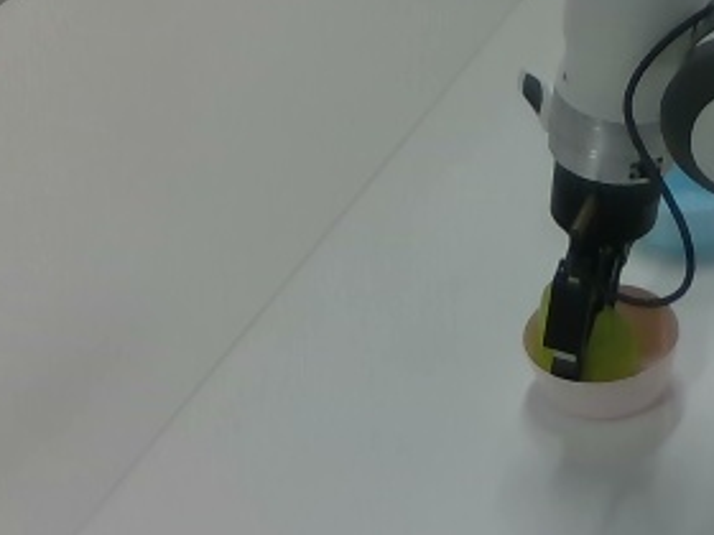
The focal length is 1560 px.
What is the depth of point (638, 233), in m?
1.042
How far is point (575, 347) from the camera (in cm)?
105.2
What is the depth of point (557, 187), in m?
1.038
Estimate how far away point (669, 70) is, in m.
0.955
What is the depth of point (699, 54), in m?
0.872
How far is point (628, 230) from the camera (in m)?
1.035
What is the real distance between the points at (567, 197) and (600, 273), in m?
0.065
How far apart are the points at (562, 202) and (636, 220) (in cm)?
5.1
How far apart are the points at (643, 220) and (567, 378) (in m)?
0.132
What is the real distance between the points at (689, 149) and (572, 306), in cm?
19.4
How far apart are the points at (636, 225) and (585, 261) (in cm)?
4.4
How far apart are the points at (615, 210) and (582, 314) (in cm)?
7.3
